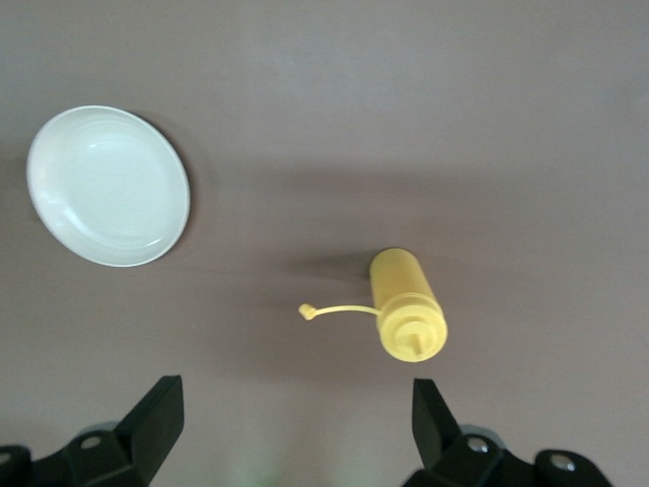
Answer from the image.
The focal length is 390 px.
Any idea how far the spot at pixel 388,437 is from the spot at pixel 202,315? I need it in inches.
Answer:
That's roughly 13.5 inches.
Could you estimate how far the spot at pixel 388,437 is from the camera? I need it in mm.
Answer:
Estimated at 605 millimeters.
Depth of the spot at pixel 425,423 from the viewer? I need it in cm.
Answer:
Estimated at 12.7 centimeters.
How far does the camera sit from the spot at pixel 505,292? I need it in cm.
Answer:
Close to 52.4 centimeters.
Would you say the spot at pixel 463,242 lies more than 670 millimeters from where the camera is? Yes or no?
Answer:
no
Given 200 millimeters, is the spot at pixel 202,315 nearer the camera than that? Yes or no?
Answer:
no
